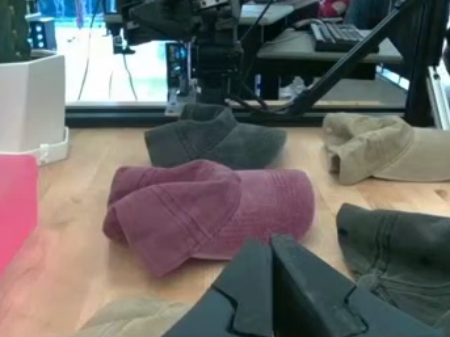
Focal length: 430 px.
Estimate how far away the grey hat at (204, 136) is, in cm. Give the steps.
Real size ≈ 18.8 cm
Edges: (146, 134), (285, 139)
Apparent size = sqrt((285 - 146)^2 + (139 - 134)^2) = 139 px
Depth = focal length * real size / apparent size = 430 * 18.8 / 139 = 58.2 cm
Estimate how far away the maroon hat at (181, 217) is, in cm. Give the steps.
Real size ≈ 19.8 cm
Edges: (104, 225), (312, 204)
Apparent size = sqrt((312 - 104)^2 + (225 - 204)^2) = 209 px
Depth = focal length * real size / apparent size = 430 * 19.8 / 209 = 40.7 cm
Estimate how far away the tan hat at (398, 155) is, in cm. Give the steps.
Real size ≈ 8.5 cm
Edges: (398, 118), (398, 180)
Apparent size = 180 - 118 = 62 px
Depth = focal length * real size / apparent size = 430 * 8.5 / 62 = 59.0 cm
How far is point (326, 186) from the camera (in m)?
0.530
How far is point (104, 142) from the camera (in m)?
0.666
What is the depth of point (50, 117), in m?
0.573
